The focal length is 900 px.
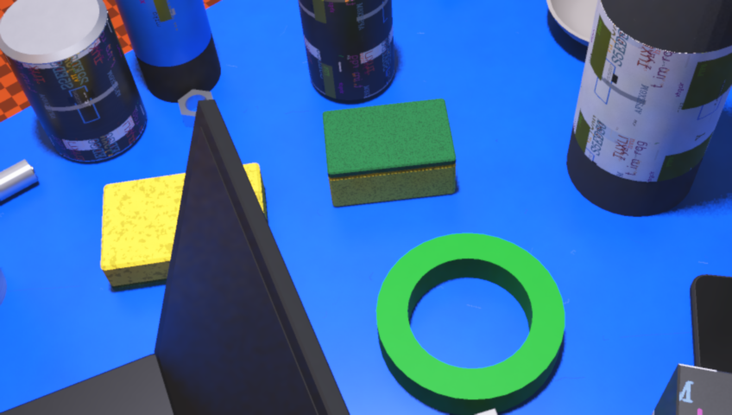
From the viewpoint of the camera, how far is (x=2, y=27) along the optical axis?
593 millimetres

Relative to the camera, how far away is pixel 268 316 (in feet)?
1.188

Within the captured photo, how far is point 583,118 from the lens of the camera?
57.6 centimetres

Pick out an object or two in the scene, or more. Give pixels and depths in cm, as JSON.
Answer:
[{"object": "can", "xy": [73, 75], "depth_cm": 59.2}, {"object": "sponge", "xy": [389, 152], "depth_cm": 60.3}]

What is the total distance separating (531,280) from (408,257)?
78 millimetres

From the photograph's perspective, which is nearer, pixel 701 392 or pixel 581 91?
pixel 701 392

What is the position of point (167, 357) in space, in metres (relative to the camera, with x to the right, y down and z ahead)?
(-0.117, 0.088, 0.528)

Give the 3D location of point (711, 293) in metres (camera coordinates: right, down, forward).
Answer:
(0.217, 0.054, 0.563)

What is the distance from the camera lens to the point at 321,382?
327mm

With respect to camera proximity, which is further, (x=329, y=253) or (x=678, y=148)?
(x=329, y=253)

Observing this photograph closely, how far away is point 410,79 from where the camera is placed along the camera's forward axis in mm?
695

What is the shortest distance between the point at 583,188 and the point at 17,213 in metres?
0.400

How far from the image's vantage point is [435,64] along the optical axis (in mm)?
702

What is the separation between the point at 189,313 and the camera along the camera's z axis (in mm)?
470

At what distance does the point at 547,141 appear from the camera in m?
0.652

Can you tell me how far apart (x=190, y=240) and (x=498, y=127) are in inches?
11.46

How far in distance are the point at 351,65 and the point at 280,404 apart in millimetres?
340

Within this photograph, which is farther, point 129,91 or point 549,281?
point 129,91
